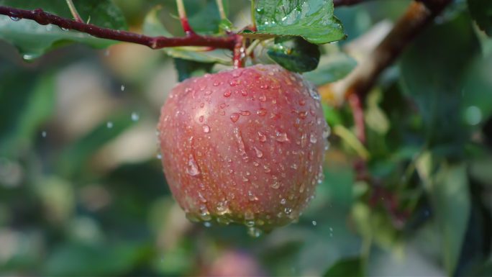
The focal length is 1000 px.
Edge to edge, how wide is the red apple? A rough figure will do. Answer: 8 cm
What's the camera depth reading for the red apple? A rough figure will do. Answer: 44 cm
